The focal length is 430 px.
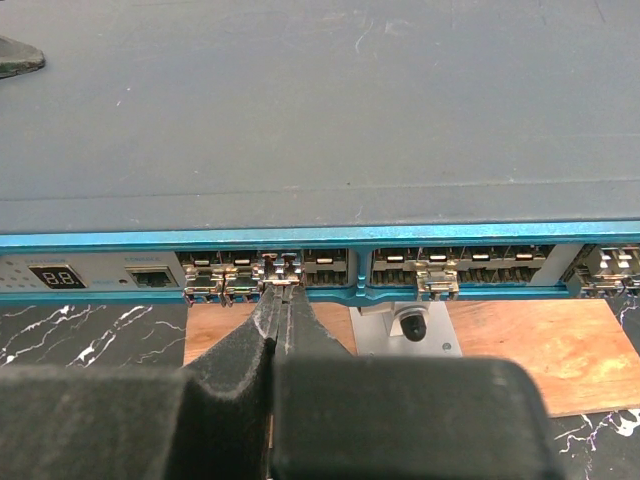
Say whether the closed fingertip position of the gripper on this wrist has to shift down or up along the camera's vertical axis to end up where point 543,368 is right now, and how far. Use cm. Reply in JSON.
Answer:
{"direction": "down", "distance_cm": 10.2}

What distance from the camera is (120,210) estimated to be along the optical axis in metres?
0.139

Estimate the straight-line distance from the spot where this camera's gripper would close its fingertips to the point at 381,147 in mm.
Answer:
62

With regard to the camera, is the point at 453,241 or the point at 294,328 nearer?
the point at 294,328

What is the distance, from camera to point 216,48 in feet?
0.668

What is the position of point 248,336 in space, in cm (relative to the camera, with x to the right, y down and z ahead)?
(-1.6, 2.2, 9.6)

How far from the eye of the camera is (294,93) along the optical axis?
17.6 cm

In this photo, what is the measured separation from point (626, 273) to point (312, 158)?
0.346 ft

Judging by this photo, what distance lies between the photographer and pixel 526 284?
15.5 centimetres

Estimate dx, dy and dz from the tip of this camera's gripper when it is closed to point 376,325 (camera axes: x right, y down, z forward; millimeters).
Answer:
(70, 67, 293)

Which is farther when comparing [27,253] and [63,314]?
[63,314]

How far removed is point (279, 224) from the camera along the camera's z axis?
0.133 meters

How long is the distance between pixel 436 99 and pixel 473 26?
0.063m

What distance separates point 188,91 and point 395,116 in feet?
0.287

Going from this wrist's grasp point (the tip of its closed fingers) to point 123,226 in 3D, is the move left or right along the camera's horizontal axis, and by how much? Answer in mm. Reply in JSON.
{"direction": "left", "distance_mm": 49}

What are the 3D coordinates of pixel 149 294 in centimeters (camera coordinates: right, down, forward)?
(-6.4, 2.1, 16.1)

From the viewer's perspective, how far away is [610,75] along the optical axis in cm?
17.3

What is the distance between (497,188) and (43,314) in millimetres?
501

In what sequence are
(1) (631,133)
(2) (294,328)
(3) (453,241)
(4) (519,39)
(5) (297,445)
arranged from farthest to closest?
1. (4) (519,39)
2. (1) (631,133)
3. (3) (453,241)
4. (2) (294,328)
5. (5) (297,445)

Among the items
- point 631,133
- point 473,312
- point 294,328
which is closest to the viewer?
point 294,328

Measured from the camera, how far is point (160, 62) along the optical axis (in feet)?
0.652

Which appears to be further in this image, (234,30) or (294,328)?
(234,30)

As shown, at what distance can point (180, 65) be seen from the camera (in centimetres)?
19.6

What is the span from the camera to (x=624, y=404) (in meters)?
0.392

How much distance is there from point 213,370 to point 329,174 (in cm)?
8.6

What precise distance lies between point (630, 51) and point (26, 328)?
553 millimetres

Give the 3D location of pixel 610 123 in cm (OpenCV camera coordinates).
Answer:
(10.2, -4.1, 15.5)
